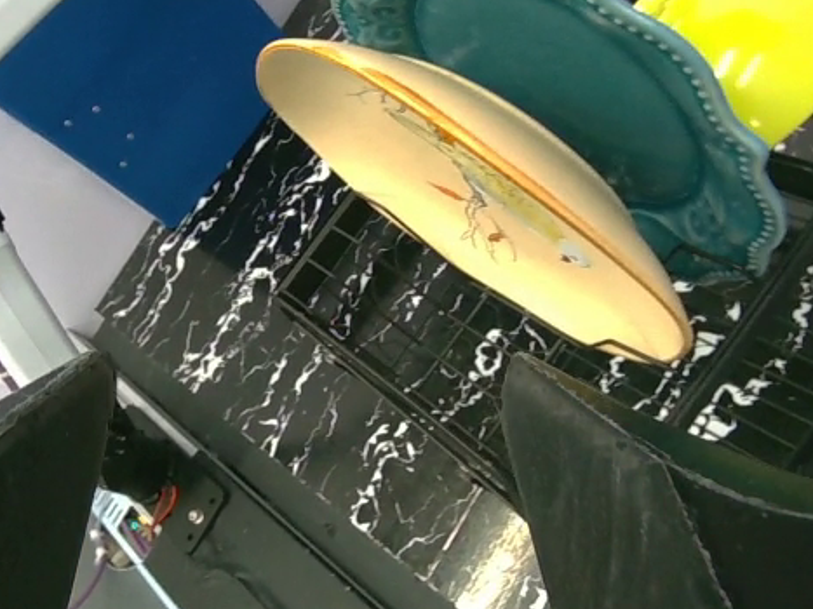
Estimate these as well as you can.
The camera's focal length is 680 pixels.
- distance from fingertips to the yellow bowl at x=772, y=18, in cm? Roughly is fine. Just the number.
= 24
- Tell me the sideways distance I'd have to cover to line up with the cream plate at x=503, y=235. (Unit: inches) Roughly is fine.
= right 4
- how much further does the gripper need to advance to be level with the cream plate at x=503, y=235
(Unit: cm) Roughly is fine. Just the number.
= 14
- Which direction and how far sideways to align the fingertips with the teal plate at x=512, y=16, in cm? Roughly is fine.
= right 7
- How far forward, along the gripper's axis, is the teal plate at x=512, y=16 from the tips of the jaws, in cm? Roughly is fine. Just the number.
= 14
